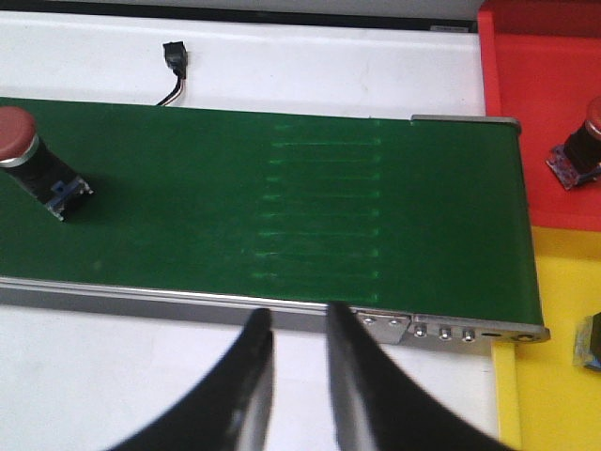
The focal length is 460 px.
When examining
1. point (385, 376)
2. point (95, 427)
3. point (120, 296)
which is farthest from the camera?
point (95, 427)

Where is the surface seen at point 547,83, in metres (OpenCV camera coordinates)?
(0.237, -0.125, 0.443)

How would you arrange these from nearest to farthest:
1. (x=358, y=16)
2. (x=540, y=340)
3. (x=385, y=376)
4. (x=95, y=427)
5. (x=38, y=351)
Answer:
(x=385, y=376)
(x=540, y=340)
(x=95, y=427)
(x=38, y=351)
(x=358, y=16)

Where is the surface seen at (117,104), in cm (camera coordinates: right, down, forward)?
(-14.2, -8.6, 36.6)

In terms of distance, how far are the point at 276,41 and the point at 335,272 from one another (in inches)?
11.64

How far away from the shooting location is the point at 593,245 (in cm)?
34.7

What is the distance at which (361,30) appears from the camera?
0.490m

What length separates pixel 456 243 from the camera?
0.300m

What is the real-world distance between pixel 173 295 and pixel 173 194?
0.243 feet

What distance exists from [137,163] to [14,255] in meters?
0.101

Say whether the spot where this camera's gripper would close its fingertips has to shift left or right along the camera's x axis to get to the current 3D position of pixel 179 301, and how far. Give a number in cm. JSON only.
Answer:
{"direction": "left", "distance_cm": 7.9}

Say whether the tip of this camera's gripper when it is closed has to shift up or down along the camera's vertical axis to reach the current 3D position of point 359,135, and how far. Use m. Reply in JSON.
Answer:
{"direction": "up", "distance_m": 0.090}

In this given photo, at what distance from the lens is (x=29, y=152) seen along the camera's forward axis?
0.873 feet

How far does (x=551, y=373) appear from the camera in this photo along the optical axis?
1.062 ft

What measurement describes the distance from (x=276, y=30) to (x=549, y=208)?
320mm

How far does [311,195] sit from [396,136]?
7.9cm

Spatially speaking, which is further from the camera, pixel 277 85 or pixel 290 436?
pixel 277 85

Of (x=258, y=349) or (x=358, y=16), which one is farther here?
(x=358, y=16)

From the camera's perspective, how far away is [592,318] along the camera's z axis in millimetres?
315

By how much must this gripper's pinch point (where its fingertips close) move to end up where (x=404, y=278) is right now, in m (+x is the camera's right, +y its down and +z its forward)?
(0.064, 0.008, 0.174)

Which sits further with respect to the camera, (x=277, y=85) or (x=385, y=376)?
(x=277, y=85)

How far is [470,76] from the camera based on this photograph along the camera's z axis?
17.86 inches

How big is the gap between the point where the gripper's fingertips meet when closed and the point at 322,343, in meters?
0.235

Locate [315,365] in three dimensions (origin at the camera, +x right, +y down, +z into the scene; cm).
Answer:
(1.3, 10.9, 33.5)

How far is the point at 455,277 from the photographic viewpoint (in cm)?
28.9

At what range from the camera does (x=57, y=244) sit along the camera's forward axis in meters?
0.314

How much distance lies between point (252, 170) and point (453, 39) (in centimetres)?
28.1
